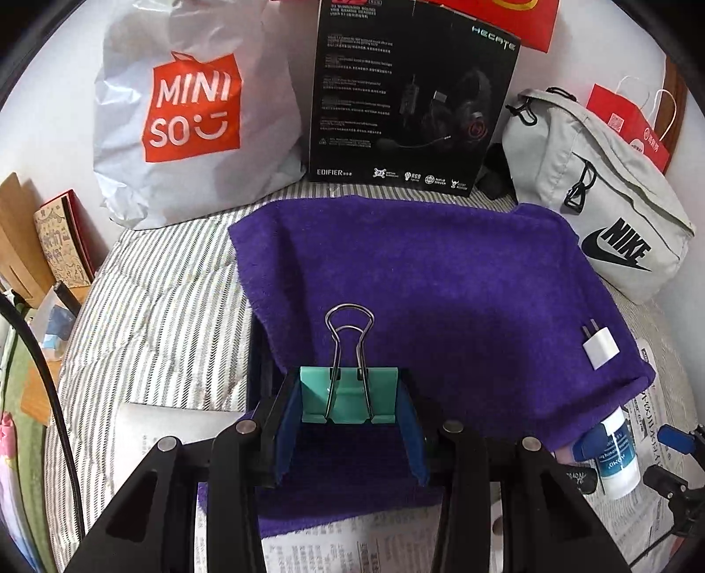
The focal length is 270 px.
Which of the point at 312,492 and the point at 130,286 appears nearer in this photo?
the point at 312,492

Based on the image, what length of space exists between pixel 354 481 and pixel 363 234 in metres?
0.176

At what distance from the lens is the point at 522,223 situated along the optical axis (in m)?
0.233

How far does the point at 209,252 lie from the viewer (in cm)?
21.3

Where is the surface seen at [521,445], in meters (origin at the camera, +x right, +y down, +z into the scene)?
(0.053, 0.042, 0.062)

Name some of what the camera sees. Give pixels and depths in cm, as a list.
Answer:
- purple towel [418,282]: 20.3 cm
- binder clip [349,395]: 10.8 cm

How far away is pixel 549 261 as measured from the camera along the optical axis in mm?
239

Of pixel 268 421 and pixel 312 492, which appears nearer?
pixel 268 421

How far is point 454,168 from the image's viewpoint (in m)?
0.279

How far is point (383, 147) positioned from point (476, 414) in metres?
0.268

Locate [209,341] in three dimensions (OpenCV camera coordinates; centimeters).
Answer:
(-9.4, 2.4, 16.5)

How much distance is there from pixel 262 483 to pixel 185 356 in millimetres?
128

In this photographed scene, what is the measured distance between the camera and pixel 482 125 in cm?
22.8

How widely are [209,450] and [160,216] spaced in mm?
246

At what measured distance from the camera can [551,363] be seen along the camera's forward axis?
0.168 m

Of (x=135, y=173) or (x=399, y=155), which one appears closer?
(x=135, y=173)

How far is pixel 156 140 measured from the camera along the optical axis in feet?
0.473

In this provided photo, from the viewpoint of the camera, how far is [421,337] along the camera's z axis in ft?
0.571
